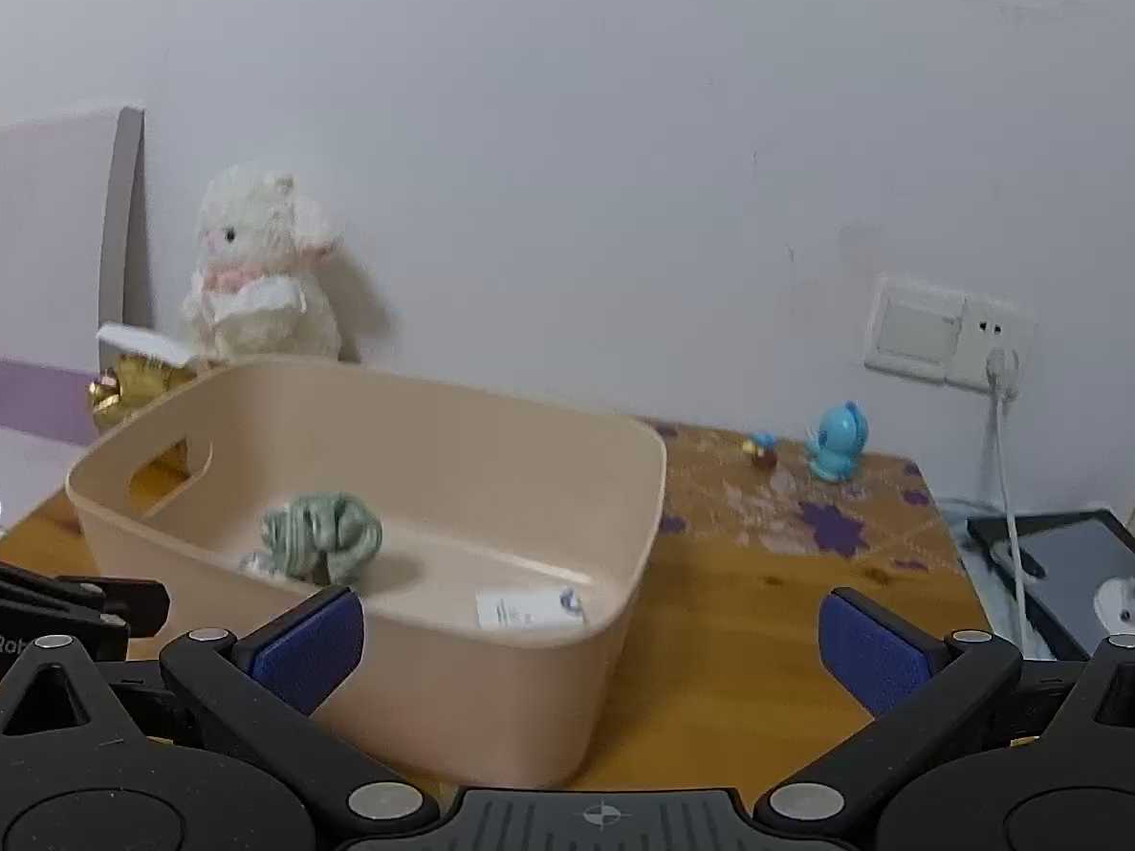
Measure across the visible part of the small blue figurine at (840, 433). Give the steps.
Actual span ≈ 7.6 cm
Endpoints: (820, 479), (854, 403)
Apparent span = sqrt((854 - 820)^2 + (479 - 403)^2) = 83 px
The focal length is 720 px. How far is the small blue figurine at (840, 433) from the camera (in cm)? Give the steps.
Depth = focal length * actual span / apparent span = 720 * 7.6 / 83 = 65.9 cm
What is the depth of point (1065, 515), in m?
0.653
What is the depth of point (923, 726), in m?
0.069
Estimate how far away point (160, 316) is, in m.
0.718
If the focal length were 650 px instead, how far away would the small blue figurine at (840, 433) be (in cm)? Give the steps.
Depth = focal length * actual span / apparent span = 650 * 7.6 / 83 = 59.5 cm
